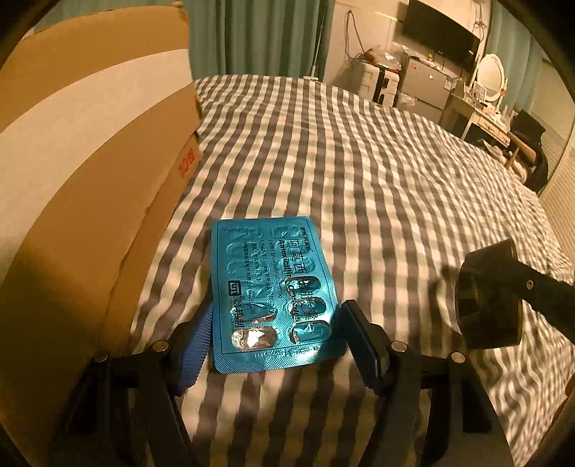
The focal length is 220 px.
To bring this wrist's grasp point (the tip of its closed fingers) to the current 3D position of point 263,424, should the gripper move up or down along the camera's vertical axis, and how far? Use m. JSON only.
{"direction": "down", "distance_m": 0.052}

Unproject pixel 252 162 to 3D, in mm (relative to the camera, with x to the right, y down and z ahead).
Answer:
(-24, -75, 189)

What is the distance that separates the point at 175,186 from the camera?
0.489 feet

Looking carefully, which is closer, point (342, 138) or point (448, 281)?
point (448, 281)

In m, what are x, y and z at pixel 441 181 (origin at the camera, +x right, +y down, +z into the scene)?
(0.196, -0.077, 0.204)

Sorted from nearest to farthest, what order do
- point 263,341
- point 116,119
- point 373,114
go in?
point 116,119, point 263,341, point 373,114

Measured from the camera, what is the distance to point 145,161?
94 mm

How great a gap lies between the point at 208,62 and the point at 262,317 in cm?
200.0

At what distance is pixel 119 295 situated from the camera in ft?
0.289

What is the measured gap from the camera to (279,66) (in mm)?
1417

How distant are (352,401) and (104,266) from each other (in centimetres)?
13.6

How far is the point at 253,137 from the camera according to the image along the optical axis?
211mm

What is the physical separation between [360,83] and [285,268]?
1.584 metres

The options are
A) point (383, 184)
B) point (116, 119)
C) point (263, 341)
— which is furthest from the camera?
point (383, 184)

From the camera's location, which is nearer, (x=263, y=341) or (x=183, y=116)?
(x=263, y=341)

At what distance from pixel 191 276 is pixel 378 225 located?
0.449ft

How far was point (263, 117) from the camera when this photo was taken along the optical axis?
9.16 inches

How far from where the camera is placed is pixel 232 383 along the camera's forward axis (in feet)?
0.305

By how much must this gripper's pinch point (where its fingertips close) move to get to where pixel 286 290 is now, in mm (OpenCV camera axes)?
(4, -11, -16)

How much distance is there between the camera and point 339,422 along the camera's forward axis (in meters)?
0.082

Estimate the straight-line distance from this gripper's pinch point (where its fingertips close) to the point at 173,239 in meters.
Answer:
0.082

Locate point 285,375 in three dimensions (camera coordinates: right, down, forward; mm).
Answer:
(3, 65, 97)

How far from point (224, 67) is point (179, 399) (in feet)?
6.953

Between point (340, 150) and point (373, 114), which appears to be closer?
point (340, 150)

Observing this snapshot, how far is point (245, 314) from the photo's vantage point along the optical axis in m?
0.106

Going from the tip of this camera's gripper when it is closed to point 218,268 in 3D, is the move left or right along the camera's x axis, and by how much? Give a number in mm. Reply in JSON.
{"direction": "left", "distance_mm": 33}

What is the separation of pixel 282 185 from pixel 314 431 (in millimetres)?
171
